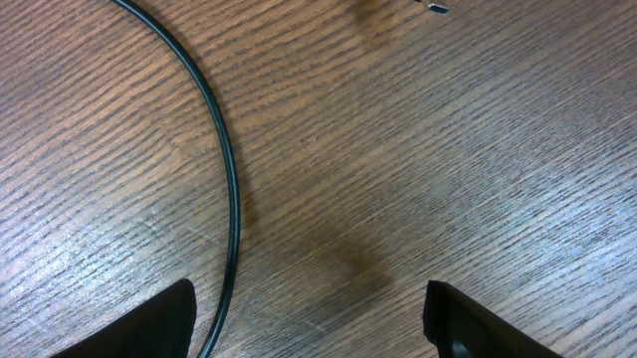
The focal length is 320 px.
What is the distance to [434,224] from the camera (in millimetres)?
110

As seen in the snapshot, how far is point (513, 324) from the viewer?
11.3 centimetres

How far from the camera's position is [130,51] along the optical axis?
103 millimetres

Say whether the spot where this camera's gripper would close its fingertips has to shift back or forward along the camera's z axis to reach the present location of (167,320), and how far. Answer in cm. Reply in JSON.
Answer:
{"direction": "back", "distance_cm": 1.8}

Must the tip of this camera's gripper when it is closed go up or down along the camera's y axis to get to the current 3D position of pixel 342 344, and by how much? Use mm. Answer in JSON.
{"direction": "down", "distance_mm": 22}

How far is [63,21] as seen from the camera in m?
0.102

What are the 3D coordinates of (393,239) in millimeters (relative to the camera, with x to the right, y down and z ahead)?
(27, 21, 109)

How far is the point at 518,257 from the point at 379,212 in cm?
5.2

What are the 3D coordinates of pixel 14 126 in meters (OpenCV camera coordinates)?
(-0.096, -0.017, 0.103)

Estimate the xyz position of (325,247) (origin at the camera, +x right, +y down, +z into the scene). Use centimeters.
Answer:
(0.4, 2.3, 10.9)

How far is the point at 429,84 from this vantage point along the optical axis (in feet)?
0.353

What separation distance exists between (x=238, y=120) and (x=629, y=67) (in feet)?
0.442

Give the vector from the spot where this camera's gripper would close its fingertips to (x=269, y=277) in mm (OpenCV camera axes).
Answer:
(-15, -1, 13)

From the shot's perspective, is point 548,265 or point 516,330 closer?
point 516,330

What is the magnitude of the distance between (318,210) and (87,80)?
8.6 cm

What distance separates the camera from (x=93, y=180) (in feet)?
0.342

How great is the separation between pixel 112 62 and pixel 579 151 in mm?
160

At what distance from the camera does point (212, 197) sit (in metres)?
0.106

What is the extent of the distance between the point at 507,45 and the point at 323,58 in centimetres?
6.2

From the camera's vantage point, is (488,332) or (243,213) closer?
(488,332)

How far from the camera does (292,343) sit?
0.359 ft

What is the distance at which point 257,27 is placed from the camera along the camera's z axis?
0.104m

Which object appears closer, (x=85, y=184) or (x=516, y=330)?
(x=516, y=330)

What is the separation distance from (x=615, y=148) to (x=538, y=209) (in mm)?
34

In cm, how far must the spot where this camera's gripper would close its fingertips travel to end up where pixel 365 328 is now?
2.9
